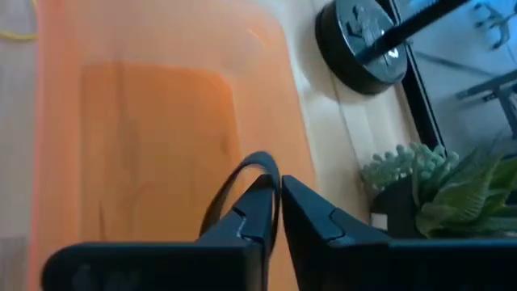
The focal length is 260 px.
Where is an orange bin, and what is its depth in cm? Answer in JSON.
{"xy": [167, 96], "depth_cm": 19.1}
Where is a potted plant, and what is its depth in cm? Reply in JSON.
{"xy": [440, 199], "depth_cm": 18.1}
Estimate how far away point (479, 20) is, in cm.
338.2
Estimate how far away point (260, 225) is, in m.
0.065
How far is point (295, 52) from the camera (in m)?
0.274
